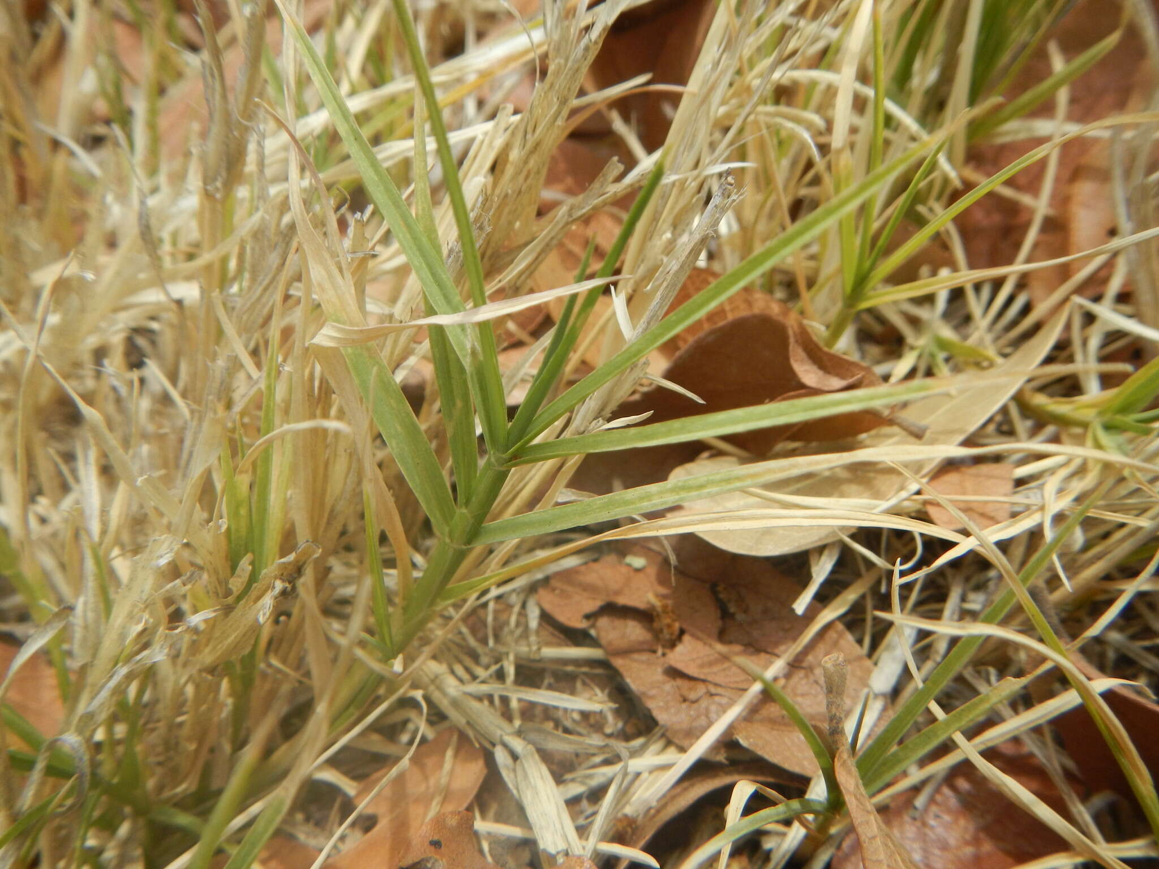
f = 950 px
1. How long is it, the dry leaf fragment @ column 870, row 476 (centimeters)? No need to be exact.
about 7 cm
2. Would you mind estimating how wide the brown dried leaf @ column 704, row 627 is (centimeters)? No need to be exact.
about 3 cm
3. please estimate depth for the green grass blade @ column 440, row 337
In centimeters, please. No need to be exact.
about 12 cm
